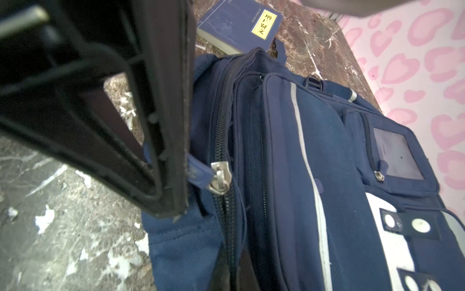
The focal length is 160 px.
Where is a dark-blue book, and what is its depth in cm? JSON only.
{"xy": [239, 25], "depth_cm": 31.8}
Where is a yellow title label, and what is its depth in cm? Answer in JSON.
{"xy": [264, 25], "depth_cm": 34.0}
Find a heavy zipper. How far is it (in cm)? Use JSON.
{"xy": [378, 175], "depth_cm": 21.7}
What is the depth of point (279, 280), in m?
0.103
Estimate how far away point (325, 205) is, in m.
0.155
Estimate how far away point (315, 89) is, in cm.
26.3
